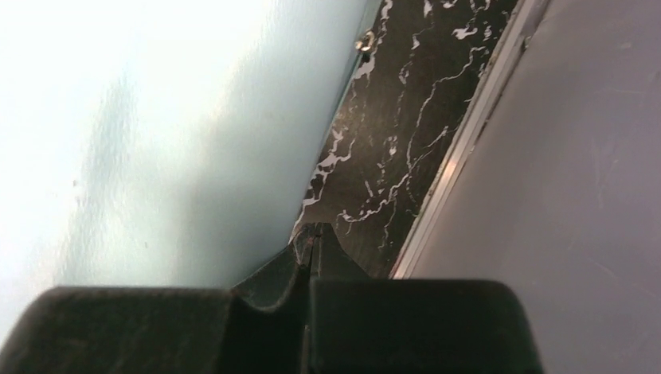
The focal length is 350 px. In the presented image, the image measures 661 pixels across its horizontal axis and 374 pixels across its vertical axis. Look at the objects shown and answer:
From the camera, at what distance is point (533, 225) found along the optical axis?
0.258 m

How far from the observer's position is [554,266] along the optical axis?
0.733 ft

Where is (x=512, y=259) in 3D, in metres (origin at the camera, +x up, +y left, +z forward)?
(-0.056, -0.141, 0.264)

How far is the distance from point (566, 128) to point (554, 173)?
0.040 meters

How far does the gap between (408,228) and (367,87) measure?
0.150 meters

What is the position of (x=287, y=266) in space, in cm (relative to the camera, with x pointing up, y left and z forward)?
(-2.2, 1.1, 9.3)

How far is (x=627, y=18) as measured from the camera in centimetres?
26.0

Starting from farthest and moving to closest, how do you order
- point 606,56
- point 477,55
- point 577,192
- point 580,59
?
point 477,55, point 580,59, point 606,56, point 577,192

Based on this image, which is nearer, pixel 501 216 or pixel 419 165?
pixel 501 216

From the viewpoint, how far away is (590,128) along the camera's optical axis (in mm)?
245

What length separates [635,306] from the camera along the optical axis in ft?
0.553

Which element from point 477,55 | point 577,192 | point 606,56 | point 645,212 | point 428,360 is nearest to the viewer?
point 428,360

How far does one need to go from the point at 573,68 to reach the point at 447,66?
10.5 cm

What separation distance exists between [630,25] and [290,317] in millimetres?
336

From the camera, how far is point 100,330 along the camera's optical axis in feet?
0.101

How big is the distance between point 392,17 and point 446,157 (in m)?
0.146

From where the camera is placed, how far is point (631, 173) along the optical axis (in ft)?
0.665

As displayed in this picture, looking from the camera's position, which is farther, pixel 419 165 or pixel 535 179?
pixel 419 165

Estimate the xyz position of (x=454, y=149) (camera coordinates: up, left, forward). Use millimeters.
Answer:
(38, -128, 356)

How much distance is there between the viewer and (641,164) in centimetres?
19.9

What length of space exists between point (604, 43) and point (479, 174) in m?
0.152

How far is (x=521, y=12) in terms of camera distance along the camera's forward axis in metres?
0.342

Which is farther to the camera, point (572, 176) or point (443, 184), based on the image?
point (443, 184)
